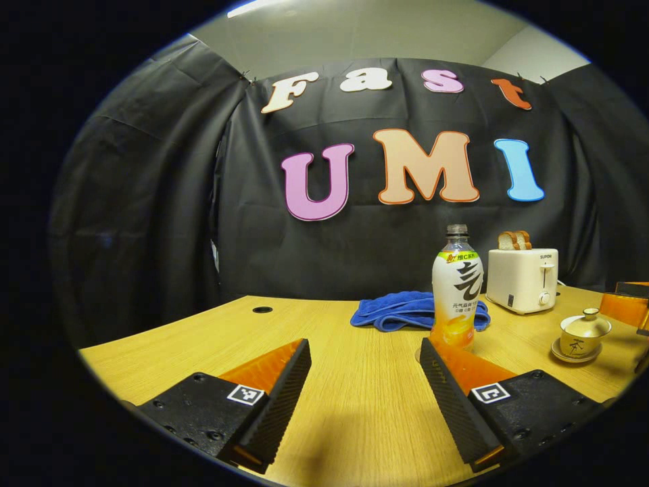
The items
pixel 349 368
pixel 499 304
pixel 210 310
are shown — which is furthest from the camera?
pixel 210 310

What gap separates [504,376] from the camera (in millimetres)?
58

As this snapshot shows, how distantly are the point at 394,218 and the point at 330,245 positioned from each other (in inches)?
9.18

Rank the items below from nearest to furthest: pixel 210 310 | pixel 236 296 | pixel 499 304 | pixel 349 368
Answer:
pixel 349 368
pixel 499 304
pixel 210 310
pixel 236 296

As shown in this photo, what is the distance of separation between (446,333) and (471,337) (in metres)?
0.040

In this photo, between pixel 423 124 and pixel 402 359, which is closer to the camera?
pixel 402 359

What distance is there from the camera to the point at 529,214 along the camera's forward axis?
0.506m

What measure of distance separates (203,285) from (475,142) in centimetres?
118.6

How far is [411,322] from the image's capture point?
35.0 centimetres

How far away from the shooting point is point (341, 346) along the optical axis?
0.322 metres

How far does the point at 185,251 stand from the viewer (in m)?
0.678

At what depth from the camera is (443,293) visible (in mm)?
211

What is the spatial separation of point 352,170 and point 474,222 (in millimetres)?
457

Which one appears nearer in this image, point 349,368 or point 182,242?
point 349,368

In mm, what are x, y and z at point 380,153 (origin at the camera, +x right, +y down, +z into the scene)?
(178, -355, 667)

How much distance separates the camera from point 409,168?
2.087 ft

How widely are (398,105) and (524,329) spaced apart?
90.1cm

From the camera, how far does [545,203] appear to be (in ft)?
1.550

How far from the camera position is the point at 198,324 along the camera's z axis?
413 mm

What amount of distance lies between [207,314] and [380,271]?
1.780 feet

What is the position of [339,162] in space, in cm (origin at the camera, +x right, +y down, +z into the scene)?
(4.0, -32.1, 71.0)

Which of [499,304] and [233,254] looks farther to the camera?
[233,254]

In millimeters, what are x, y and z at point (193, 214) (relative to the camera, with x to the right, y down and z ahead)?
(-501, -123, 700)
